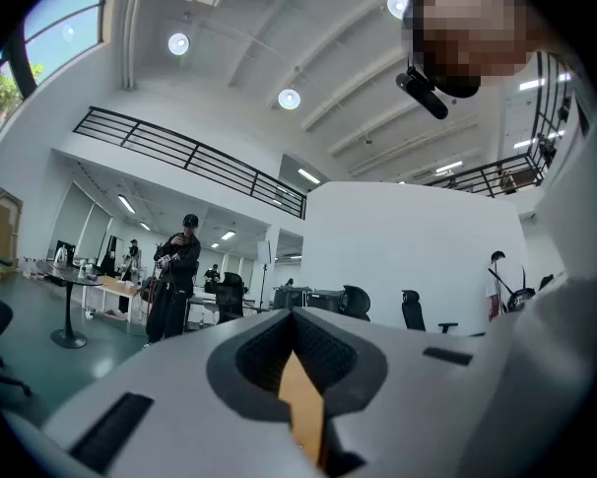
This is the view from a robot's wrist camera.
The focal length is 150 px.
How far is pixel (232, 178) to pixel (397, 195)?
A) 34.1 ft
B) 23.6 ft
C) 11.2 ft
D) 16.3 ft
C)
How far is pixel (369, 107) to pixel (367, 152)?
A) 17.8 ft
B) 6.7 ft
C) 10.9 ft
B)
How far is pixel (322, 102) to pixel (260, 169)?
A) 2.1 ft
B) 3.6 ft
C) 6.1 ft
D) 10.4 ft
D)
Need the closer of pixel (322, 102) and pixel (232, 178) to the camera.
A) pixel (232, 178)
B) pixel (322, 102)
A)
